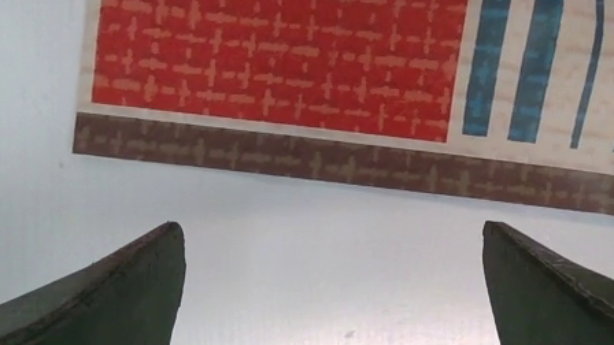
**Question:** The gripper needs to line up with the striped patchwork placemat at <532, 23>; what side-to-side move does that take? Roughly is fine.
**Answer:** Right: 9 cm.

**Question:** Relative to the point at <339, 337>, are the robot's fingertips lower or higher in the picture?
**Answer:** Higher.

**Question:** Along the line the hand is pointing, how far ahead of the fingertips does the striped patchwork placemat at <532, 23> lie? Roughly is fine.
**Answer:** 11 cm.

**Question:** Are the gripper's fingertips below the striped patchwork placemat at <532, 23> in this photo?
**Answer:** Yes.

